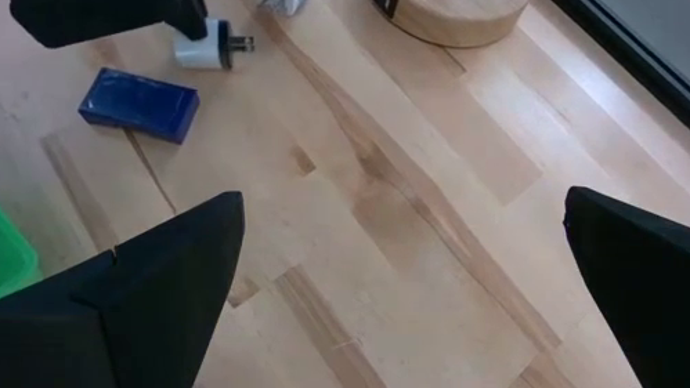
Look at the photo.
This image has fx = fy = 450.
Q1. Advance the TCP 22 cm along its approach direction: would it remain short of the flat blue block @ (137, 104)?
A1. no

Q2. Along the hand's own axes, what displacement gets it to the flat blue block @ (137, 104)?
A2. left: 15.6 cm, down: 2.2 cm and forward: 17.2 cm

